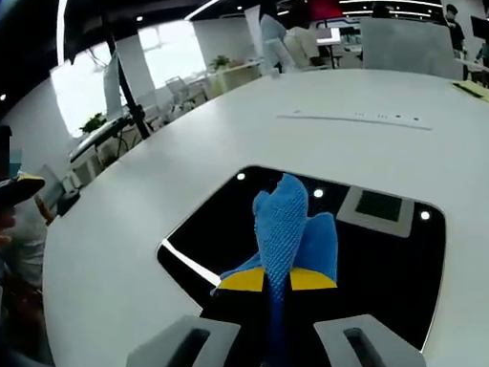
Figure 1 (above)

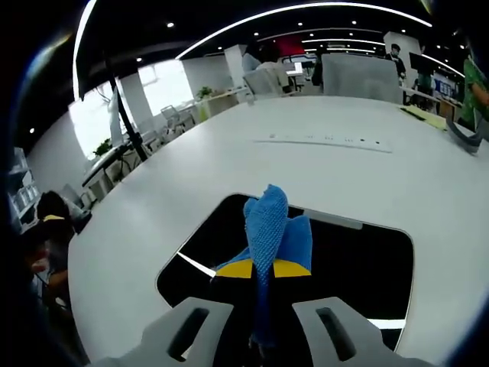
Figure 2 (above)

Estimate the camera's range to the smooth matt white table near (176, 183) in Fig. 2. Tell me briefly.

The depth is 29.7 centimetres.

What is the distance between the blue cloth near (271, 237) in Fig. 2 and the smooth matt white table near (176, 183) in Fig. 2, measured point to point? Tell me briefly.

25.8 centimetres or so.

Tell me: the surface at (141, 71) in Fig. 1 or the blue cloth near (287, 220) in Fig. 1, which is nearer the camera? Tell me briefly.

It looks like the blue cloth near (287, 220) in Fig. 1 is nearer.

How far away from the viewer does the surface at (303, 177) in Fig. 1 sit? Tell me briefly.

Close to 20.4 centimetres.

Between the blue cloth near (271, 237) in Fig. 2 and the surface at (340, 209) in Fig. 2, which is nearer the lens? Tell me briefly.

I'd say the blue cloth near (271, 237) in Fig. 2.

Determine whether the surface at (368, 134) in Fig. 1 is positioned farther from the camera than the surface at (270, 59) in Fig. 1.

no

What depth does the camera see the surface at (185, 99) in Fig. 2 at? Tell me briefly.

Somewhere near 411.6 centimetres.

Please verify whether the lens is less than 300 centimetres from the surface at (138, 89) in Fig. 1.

no

